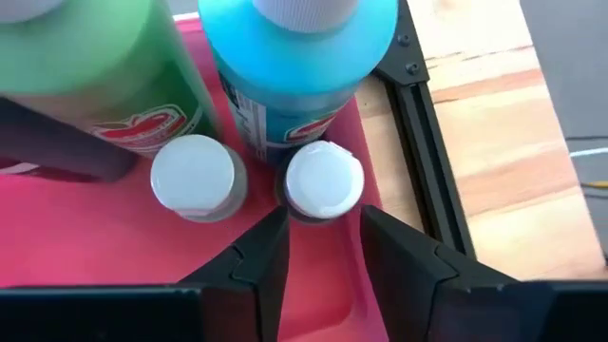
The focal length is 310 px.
### From the viewpoint of someone looking back toward the camera, is the white cap at (324, 177) right of the small white-capped paint bottle at (199, 172)?
no

### If the robot pushed the small white-capped paint bottle at (199, 172) sideways toward the white cap at (324, 177), would it push to the right or left, as seen by the camera?
right

